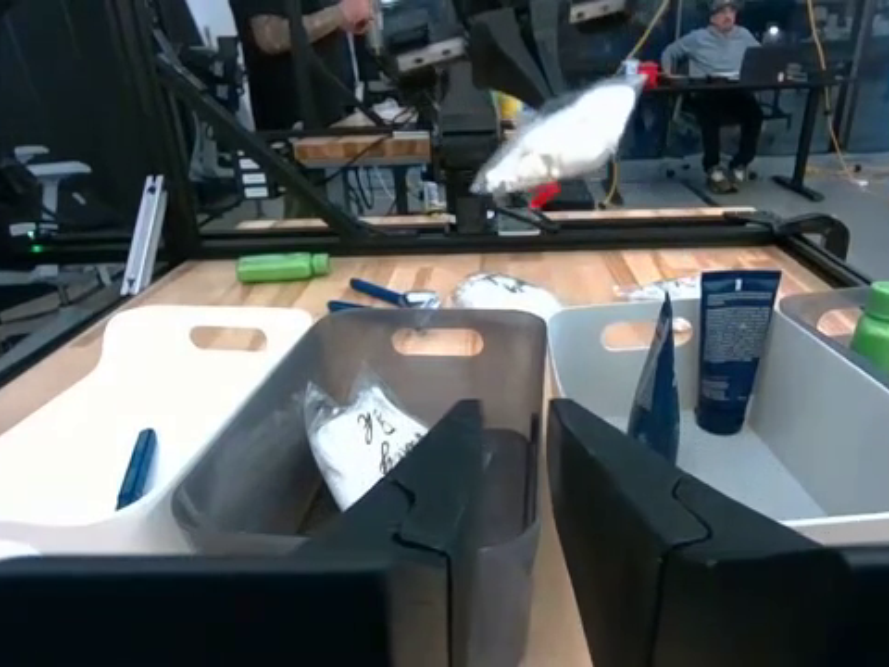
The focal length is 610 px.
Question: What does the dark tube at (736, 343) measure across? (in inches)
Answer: About 1.5 in.

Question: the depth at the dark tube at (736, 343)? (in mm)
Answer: About 355 mm.

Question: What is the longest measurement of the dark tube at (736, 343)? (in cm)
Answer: About 10.1 cm.

